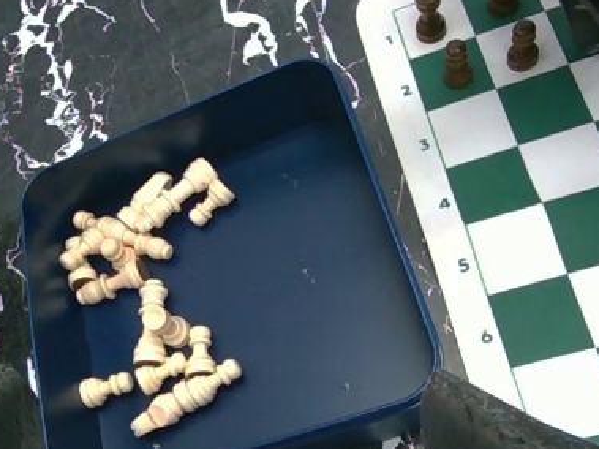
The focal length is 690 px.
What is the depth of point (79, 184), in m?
0.393
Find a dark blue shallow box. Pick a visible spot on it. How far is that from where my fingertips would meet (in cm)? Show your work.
Where the fingertips would meet: at (220, 383), depth ≈ 14.9 cm
Dark blue shallow box: at (291, 275), depth ≈ 36.6 cm
Forward = object depth − fingertip depth = 36.6 − 14.9 = 21.7 cm
Right of the fingertips ≈ 3.5 cm
Down from the fingertips ≈ -3.2 cm
Straight-line distance = √(forward² + right² + down²) = √(21.7² + 3.5² + (-3.2)²) = 22.2 cm
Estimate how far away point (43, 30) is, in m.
0.500
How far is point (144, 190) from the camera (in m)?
0.395
